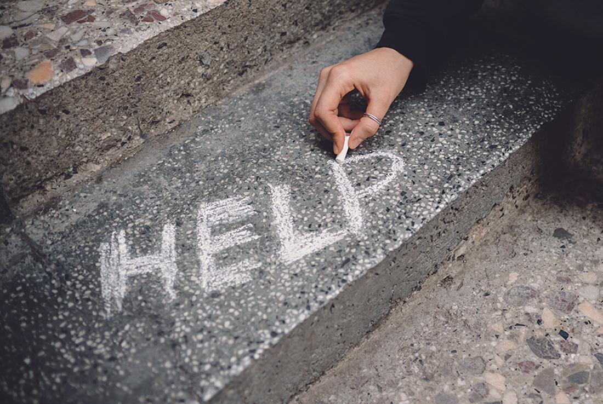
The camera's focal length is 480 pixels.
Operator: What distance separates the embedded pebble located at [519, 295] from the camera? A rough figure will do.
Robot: 571 millimetres
